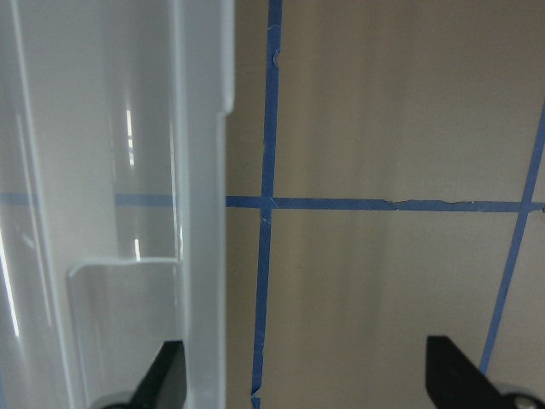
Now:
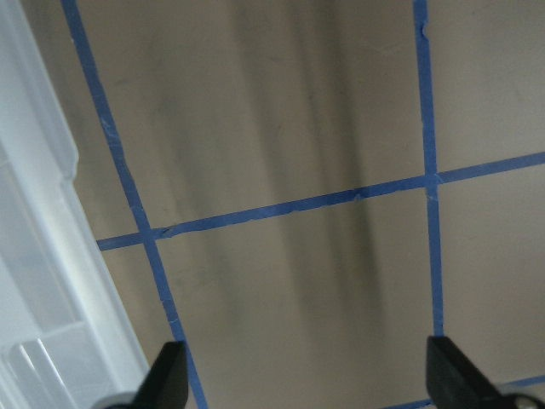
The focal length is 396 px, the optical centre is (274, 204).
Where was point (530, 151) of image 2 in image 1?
[361, 195]
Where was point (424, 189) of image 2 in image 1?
[258, 210]
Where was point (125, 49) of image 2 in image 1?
out of view
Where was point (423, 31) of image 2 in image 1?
[274, 60]
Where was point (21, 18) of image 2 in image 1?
out of view
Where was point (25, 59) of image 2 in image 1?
out of view
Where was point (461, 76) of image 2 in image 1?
[305, 110]
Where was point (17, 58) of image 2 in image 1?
out of view
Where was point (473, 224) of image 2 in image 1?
[302, 254]
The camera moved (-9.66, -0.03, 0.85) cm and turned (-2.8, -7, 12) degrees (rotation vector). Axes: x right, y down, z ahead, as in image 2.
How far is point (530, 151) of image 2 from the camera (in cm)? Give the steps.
Same point in image 1: (361, 195)
Lens distortion: small
With the camera's turn undone = (361, 195) rotated by (2.8, 7, -12) degrees = (407, 151)
Shift in x = 407 − 530 = -123 px
Pixels from centre = 407 − 274 = 133 px
Depth = (focal length × move right − pixels from centre × move ahead) / shift = (396 × (-9.66) − 133 × 0.85) / (-123) = (-3825.36 − 113.05) / (-123) = -3938.41 / (-123) = 32.0 cm
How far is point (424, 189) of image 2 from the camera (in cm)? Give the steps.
Same point in image 1: (258, 210)
Lens distortion: small
With the camera's turn undone = (258, 210) rotated by (2.8, 7, -12) degrees = (306, 189)
Shift in x = 306 − 424 = -118 px
Pixels from centre = 306 − 274 = 32 px
Depth = (focal length × move right − pixels from centre × move ahead) / shift = (396 × (-9.66) − 32 × 0.85) / (-118) = (-3825.36 − 27.2) / (-118) = -3852.56 / (-118) = 32.6 cm
